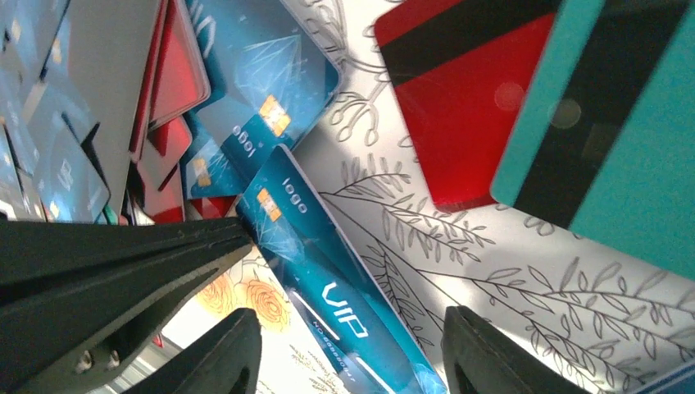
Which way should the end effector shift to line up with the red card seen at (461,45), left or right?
right

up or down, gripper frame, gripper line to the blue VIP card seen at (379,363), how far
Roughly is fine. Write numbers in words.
one inch down

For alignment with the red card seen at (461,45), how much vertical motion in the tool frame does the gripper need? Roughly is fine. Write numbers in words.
three inches up

